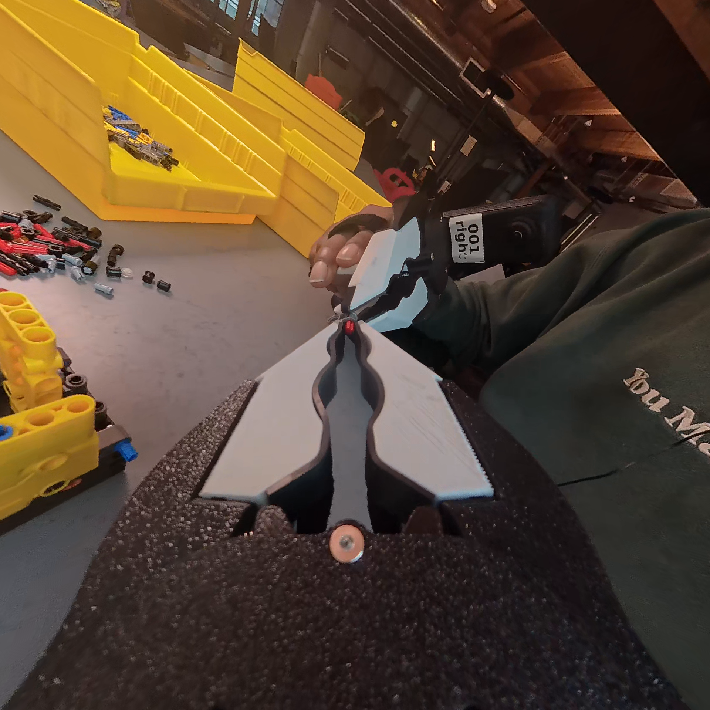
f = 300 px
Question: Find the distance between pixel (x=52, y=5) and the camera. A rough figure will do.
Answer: 13 in.

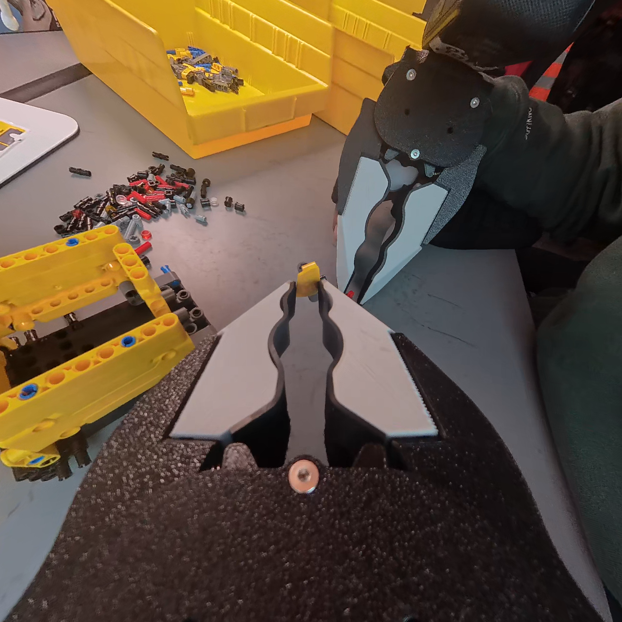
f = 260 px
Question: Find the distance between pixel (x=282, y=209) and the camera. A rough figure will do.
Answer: 11 in.

